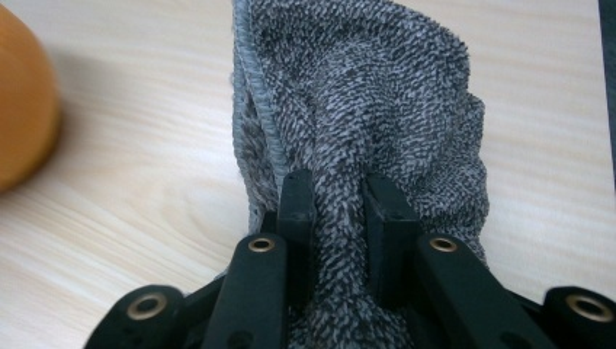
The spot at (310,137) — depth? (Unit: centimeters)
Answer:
9.4 cm.
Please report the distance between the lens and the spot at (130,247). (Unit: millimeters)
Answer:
169 mm.
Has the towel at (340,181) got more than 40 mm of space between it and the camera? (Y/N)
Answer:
Y.
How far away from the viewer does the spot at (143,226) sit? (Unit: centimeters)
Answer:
17.5 cm.
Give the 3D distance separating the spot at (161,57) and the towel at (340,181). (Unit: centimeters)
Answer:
22.7 cm.
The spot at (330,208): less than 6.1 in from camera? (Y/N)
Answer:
Y.
